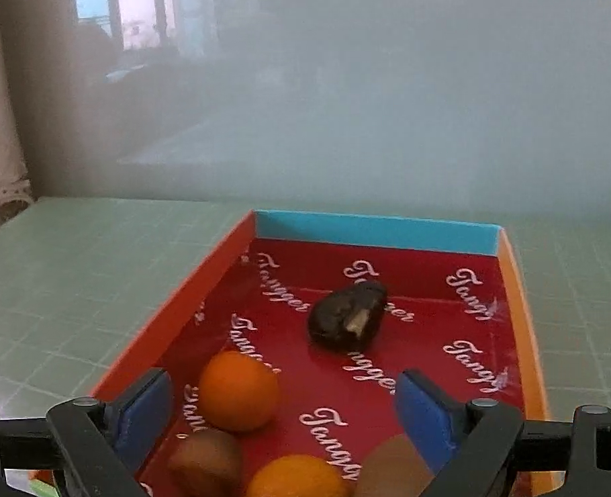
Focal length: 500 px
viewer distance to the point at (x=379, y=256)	32.6 cm.
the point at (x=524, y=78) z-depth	42.3 cm.
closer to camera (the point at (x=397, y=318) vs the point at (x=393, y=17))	The point at (x=397, y=318).
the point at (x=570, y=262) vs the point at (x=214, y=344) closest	The point at (x=214, y=344).
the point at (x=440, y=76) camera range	44.6 cm.
